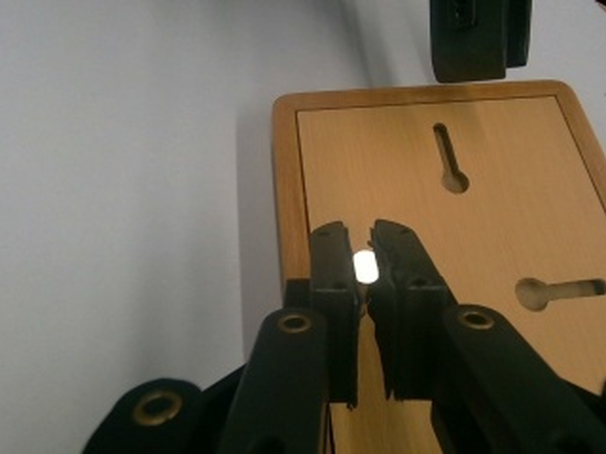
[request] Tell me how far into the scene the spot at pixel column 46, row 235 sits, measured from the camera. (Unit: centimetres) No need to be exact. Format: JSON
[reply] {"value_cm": 12}
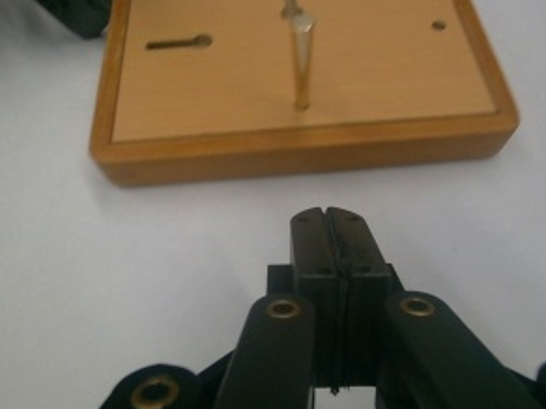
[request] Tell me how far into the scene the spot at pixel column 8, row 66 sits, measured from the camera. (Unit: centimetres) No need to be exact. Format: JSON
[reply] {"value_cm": 21}
